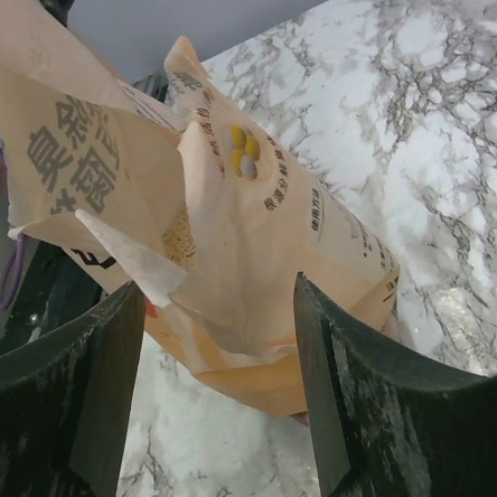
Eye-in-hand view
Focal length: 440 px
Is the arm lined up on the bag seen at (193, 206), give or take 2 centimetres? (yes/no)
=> No
